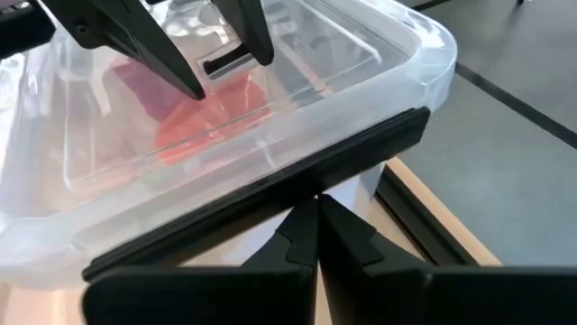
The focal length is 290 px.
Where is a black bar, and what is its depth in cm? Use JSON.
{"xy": [442, 249], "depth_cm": 22.9}
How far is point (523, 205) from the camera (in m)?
1.007
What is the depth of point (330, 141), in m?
0.102
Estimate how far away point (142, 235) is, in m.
0.089
